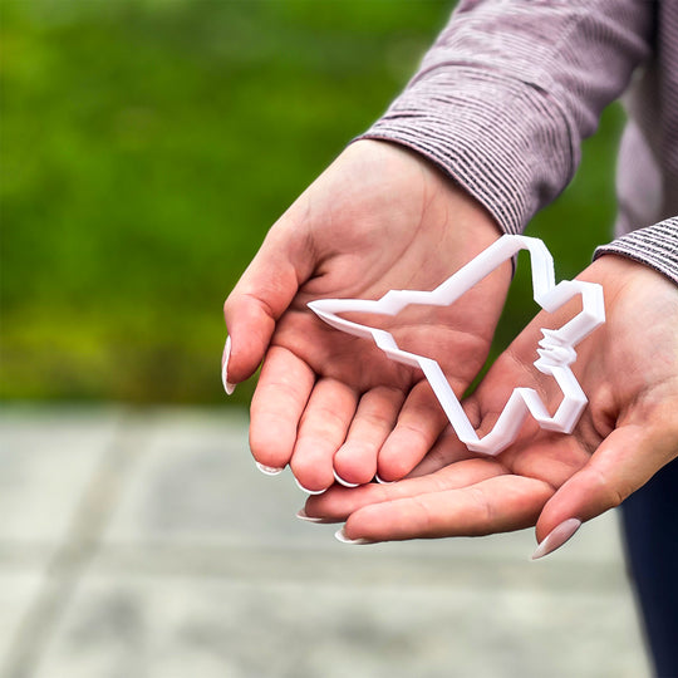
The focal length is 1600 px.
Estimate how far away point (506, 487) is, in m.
0.54
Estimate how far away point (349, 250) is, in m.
0.62
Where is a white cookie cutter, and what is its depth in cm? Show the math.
Position in the image: (546, 350)
Endpoints: (308, 305), (576, 355)
Size in pixels = sqrt((576 - 308)**2 + (355 - 305)**2) = 273 px
Real size ~ 9.8 cm
Distance = focal length * real size / size in pixels = 1600 * 9.8 / 273 = 57.4 cm
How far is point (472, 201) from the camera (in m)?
0.61
